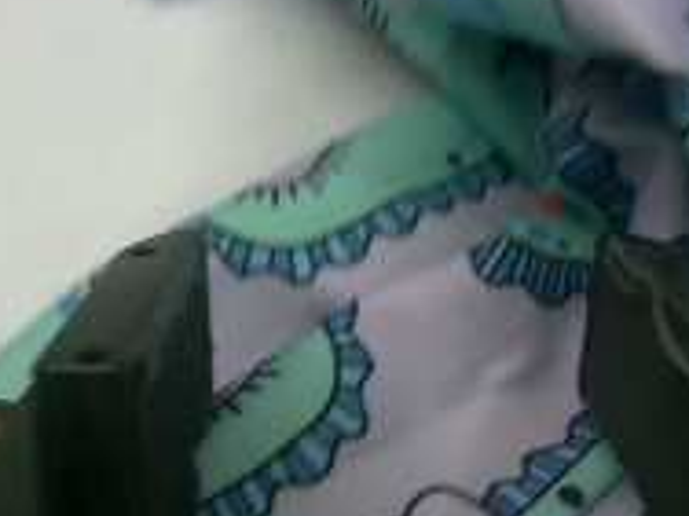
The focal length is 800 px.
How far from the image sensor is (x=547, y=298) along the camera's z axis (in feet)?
0.369

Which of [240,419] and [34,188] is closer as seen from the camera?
[240,419]

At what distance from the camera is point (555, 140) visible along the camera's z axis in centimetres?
11.7

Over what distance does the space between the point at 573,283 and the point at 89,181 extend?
85 millimetres

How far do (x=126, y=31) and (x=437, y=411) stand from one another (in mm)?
102

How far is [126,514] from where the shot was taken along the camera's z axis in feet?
0.252

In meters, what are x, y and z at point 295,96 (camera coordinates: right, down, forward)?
(-0.009, -0.029, 0.149)

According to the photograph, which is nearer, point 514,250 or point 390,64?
point 514,250

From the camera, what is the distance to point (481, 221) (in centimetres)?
12.1

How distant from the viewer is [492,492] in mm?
98

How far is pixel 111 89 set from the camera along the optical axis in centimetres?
15.3

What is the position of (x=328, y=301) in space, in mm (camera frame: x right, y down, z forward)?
(-2, 6, 114)

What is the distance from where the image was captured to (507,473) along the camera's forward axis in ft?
0.325

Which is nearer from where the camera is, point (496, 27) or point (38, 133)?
point (496, 27)

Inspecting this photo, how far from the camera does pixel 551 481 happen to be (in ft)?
0.322

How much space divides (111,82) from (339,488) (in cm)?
9.4

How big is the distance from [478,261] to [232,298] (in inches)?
1.41

